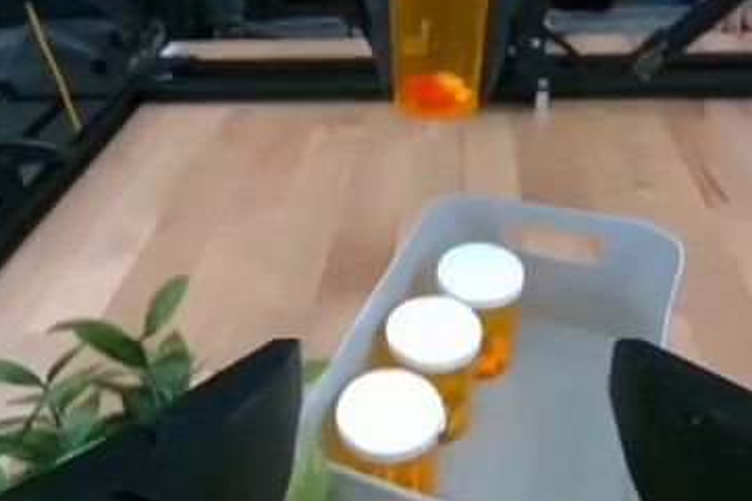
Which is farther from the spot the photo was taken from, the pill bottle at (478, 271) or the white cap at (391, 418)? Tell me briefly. The pill bottle is further.
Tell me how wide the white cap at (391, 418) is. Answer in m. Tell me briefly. 0.043 metres wide.
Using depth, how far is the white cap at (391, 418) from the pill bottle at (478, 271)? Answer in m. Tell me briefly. Straight line: 0.105 metres.
